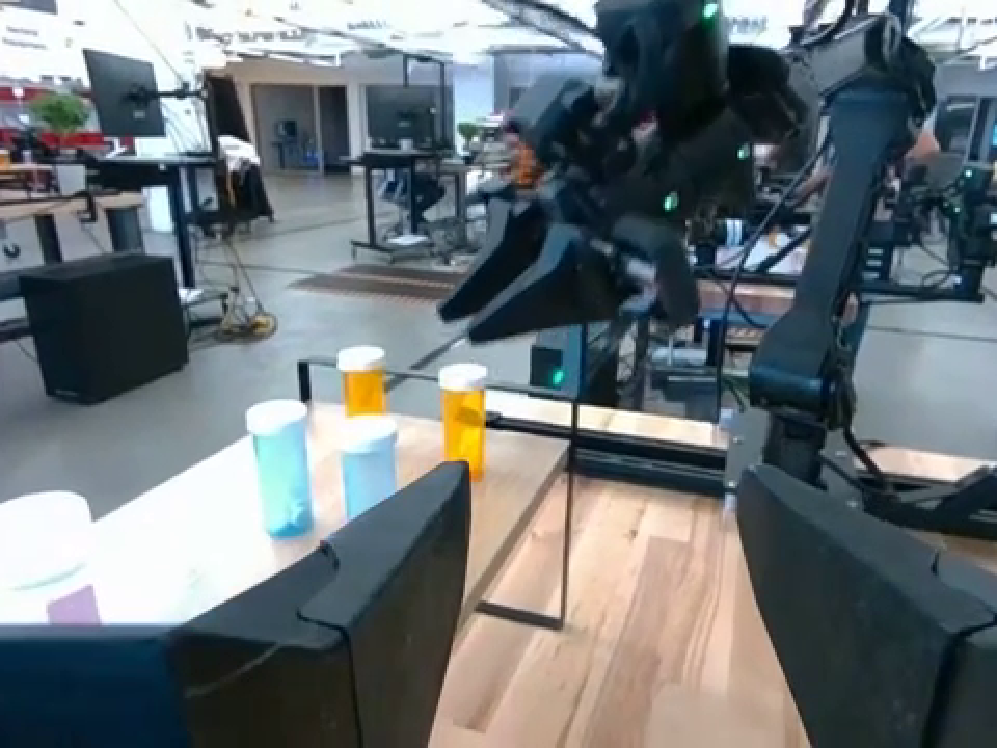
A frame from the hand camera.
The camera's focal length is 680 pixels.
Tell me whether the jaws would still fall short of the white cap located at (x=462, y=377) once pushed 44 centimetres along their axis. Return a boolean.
False
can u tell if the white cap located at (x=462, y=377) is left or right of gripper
left
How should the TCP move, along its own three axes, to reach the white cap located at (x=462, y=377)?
Left: 6.3 centimetres, down: 7.1 centimetres, forward: 25.4 centimetres
